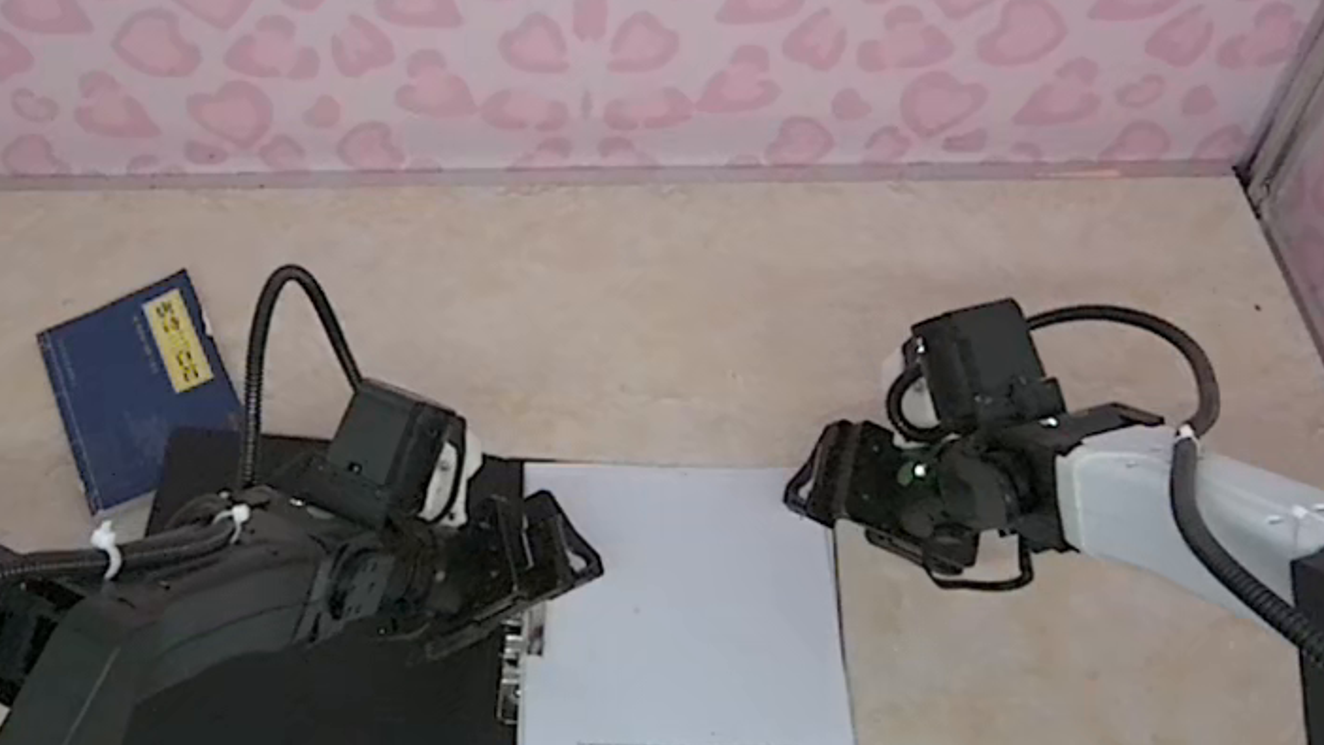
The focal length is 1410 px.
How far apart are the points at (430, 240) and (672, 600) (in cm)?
38.9
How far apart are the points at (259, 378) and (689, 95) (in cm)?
55.7
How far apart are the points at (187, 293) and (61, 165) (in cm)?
22.2
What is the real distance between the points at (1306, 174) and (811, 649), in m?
0.657
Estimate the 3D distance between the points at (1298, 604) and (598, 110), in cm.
78.2
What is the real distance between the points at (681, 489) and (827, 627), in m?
0.144
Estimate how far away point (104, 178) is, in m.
1.267
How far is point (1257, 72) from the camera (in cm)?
119.1
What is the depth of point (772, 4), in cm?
113.2
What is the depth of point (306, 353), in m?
1.115
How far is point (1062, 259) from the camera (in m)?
1.187
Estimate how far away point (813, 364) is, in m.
1.109
